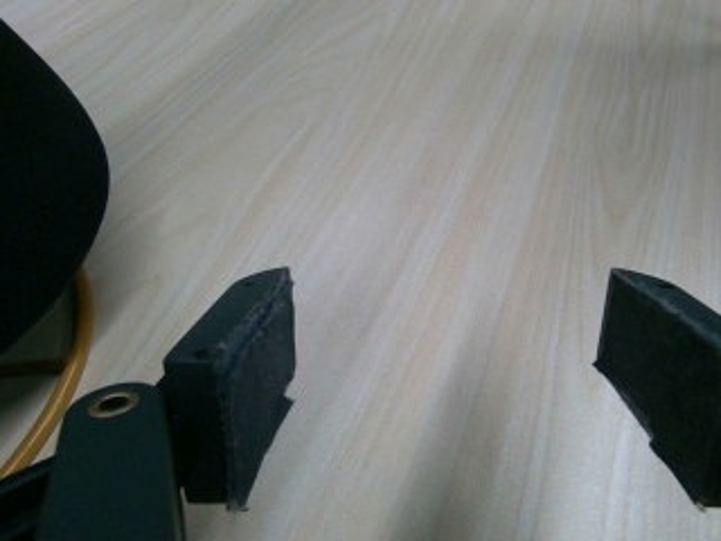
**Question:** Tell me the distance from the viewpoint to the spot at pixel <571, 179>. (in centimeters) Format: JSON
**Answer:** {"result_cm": 22.3}

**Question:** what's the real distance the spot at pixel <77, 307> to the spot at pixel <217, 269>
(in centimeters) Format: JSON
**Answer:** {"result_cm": 5.2}

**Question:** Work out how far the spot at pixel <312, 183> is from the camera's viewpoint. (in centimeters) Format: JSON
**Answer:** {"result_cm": 23.1}

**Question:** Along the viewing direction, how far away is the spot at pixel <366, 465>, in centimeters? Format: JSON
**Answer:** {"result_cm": 15.3}

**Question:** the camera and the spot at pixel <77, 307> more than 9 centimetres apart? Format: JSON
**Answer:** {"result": true}

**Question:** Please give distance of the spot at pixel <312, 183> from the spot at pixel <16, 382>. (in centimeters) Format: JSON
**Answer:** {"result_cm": 13.5}

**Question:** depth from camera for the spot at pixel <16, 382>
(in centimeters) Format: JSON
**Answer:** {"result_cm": 17.9}

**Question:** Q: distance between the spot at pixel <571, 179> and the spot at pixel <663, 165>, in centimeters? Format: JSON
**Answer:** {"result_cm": 4.9}

